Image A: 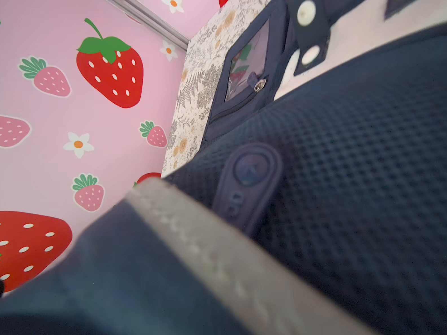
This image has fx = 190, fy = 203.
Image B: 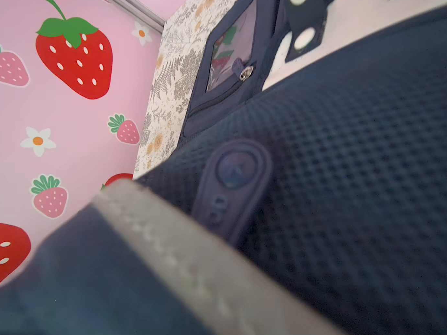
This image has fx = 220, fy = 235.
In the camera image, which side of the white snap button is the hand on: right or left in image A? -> Left
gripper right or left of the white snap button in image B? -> Left
